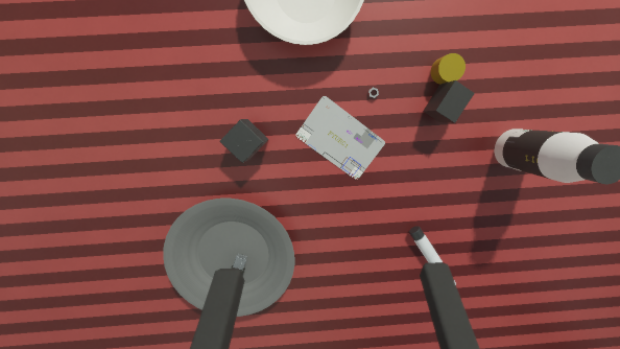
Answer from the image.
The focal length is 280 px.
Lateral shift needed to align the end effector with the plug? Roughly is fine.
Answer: 10 cm left
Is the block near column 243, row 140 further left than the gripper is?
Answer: yep
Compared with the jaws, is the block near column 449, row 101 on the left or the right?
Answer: right
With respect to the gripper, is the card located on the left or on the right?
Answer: right
